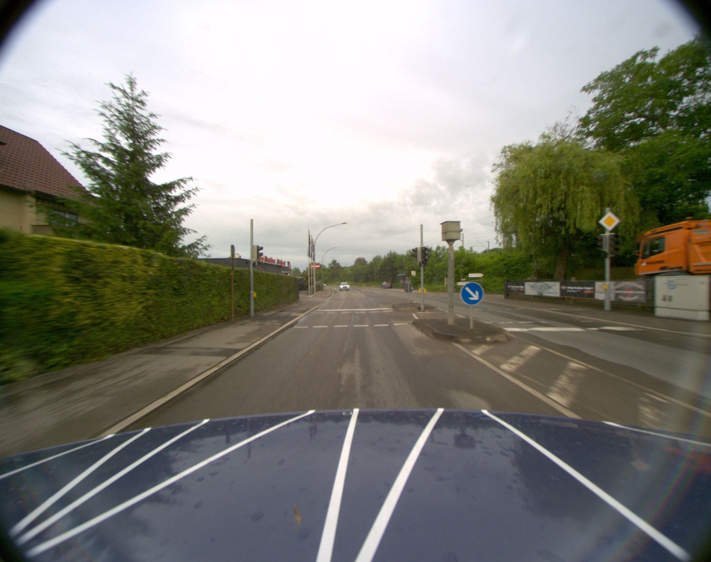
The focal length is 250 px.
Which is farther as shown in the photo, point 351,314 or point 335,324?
point 351,314

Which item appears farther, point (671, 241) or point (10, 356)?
point (671, 241)

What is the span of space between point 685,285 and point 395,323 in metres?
9.08

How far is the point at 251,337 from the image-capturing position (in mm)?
7565

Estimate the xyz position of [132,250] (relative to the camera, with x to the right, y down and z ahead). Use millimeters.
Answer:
(-8257, -1236, 9164)

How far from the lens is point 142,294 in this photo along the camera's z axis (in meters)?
5.40

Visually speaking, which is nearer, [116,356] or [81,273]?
[81,273]

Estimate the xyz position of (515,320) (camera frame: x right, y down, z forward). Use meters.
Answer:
(6.42, 1.49, 10.10)

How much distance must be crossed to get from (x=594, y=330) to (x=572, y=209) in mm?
9519

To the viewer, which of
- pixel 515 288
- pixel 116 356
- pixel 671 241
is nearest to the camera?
pixel 116 356

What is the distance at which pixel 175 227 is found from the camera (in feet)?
30.3

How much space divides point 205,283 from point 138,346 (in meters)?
2.63

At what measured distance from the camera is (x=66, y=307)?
4.03 meters

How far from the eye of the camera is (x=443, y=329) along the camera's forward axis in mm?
7520

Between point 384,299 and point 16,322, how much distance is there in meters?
20.7

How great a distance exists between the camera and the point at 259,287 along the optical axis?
1205 cm

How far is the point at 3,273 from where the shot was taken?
3.79 meters

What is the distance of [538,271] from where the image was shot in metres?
22.6

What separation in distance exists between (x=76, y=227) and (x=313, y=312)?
31.4 feet

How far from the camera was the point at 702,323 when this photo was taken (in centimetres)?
749

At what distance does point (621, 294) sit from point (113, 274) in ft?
53.3

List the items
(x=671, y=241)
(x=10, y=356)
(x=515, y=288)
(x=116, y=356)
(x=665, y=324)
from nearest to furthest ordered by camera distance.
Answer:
(x=10, y=356), (x=116, y=356), (x=665, y=324), (x=671, y=241), (x=515, y=288)

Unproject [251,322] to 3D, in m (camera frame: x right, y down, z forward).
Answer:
(-4.25, 1.57, 10.04)
